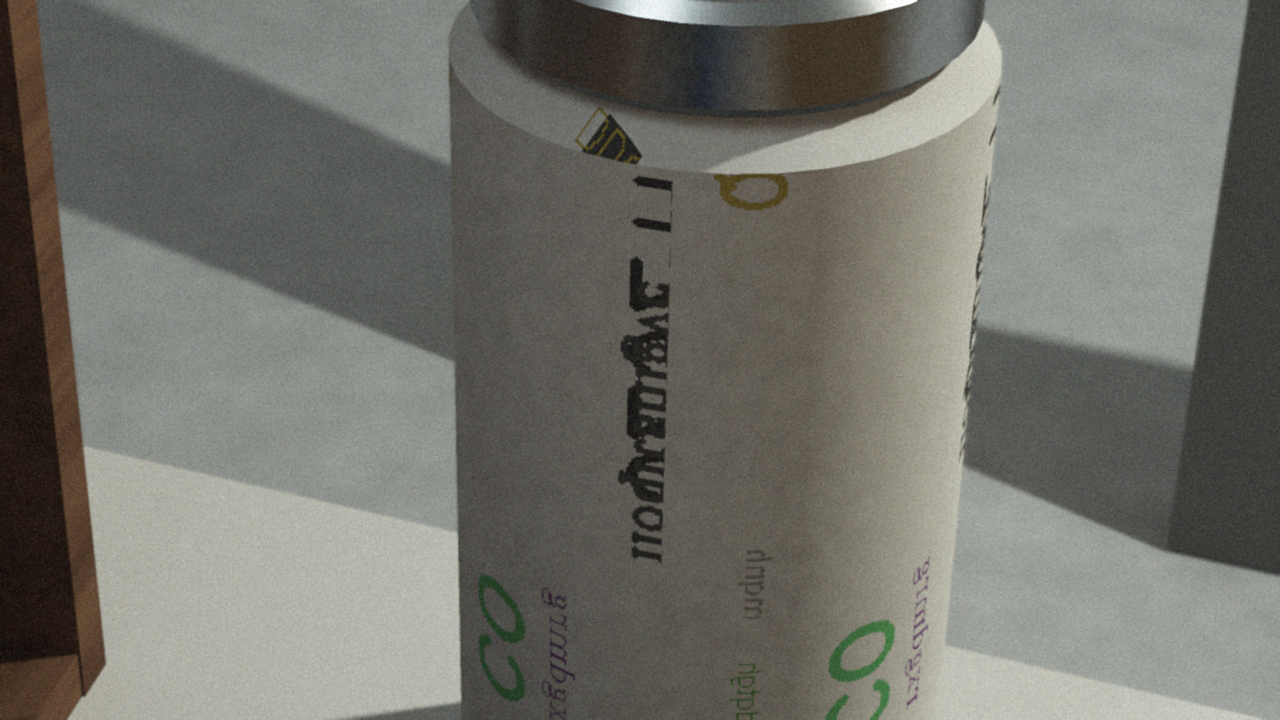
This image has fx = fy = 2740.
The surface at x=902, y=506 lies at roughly 14.4 in from the camera.
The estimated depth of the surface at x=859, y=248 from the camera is 13.3 in.
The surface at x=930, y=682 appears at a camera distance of 15.5 in.
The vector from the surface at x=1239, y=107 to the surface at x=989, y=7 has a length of 36.0 in.
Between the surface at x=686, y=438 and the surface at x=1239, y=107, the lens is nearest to the surface at x=686, y=438.
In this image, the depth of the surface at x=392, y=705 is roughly 17.7 in.
